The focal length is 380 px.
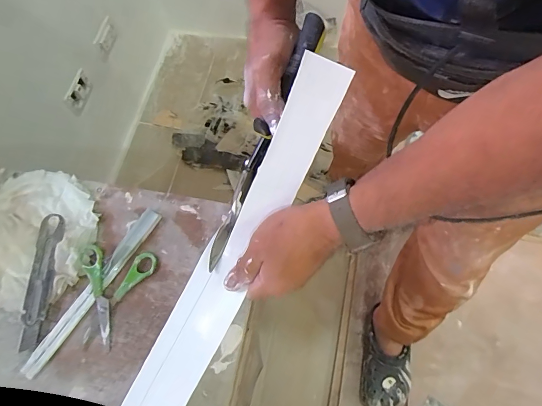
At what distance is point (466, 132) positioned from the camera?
0.762ft

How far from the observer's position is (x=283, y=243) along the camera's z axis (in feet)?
1.02

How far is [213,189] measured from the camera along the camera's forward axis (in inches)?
44.44

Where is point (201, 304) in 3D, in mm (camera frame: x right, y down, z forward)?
(-68, 98, 365)

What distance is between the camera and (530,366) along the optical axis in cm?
86.3

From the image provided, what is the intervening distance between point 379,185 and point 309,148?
7.5cm

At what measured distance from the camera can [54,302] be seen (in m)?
0.44

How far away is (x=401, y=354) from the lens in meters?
0.84

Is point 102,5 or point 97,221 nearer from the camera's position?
point 97,221

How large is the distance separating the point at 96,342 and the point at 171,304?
0.09 meters

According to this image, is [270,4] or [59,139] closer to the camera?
[270,4]

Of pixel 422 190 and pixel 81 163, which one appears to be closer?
pixel 422 190

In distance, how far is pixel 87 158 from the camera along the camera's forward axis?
1074 millimetres

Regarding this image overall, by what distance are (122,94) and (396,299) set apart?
0.99 m

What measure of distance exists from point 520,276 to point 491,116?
3.097ft

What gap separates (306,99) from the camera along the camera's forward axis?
0.998ft

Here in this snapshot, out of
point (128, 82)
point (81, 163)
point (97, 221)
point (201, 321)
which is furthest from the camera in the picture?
point (128, 82)

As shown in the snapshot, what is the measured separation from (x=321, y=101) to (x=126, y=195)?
0.31 meters

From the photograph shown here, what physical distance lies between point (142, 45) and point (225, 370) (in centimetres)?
117.4

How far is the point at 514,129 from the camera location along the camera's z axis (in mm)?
214

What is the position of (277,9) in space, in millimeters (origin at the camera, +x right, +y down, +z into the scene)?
(5, -171, 332)

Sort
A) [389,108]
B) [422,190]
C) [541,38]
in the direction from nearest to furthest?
[422,190] → [541,38] → [389,108]

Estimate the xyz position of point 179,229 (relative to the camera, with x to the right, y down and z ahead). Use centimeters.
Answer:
(-11.7, 3.3, 47.8)
